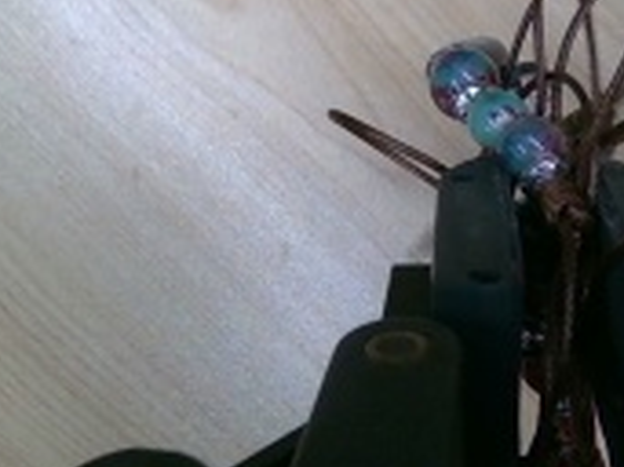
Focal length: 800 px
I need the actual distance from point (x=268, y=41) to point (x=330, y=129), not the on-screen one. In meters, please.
0.022 meters

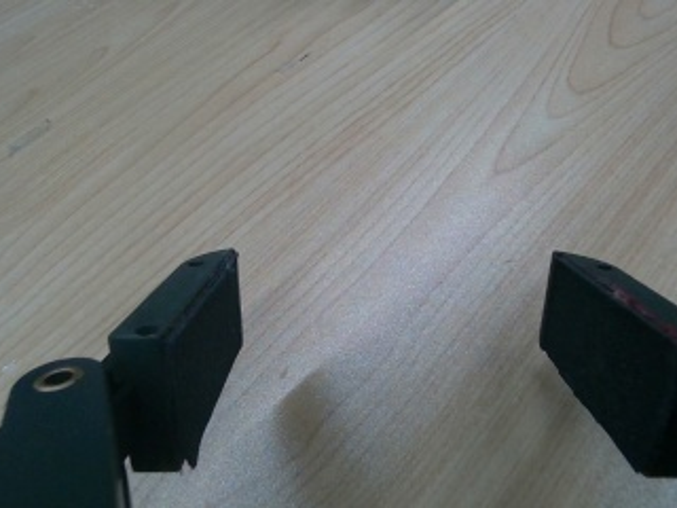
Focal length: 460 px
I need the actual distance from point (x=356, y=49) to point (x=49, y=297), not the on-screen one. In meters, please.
0.154 meters

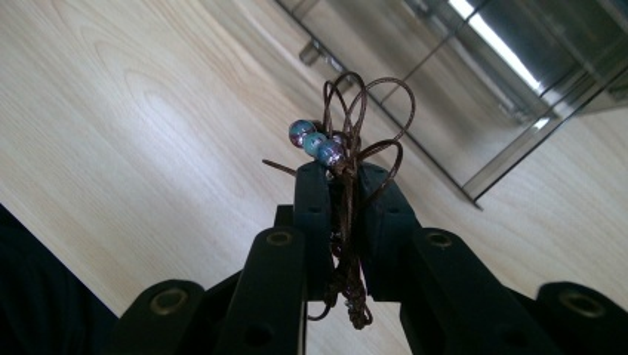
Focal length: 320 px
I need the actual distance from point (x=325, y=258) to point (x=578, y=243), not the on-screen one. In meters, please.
0.243 meters

